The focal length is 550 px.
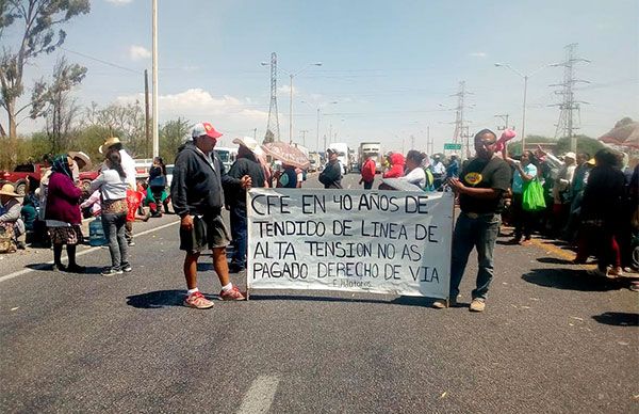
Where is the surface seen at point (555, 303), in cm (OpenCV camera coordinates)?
(284, 116, 666)

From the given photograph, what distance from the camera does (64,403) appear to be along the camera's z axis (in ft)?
12.2

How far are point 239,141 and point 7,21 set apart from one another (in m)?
41.7

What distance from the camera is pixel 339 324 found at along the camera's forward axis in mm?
5551

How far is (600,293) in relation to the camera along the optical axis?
23.7ft

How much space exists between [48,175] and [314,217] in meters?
5.36

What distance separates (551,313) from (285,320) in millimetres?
3000

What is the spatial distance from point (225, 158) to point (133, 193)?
1159 inches

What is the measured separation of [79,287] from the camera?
280 inches

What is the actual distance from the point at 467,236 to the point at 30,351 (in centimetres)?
456

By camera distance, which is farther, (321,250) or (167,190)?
(167,190)

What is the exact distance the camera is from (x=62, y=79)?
43.0 metres

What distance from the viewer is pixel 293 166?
930cm

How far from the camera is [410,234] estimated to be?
6480 millimetres

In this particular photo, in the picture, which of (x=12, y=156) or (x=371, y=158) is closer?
(x=371, y=158)

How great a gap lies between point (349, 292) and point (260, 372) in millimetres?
2729

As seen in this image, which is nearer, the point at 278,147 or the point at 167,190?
the point at 278,147

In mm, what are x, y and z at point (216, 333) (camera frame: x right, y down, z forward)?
(-972, 1193, 5230)

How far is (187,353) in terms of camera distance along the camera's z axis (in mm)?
4672

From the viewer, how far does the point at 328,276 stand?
6.54 metres

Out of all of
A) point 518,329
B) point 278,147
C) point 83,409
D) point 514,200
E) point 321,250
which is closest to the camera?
point 83,409

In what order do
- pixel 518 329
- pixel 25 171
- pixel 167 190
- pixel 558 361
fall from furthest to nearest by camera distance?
1. pixel 25 171
2. pixel 167 190
3. pixel 518 329
4. pixel 558 361

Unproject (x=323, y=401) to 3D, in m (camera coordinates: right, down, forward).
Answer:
(0.03, 1.33, 3.79)
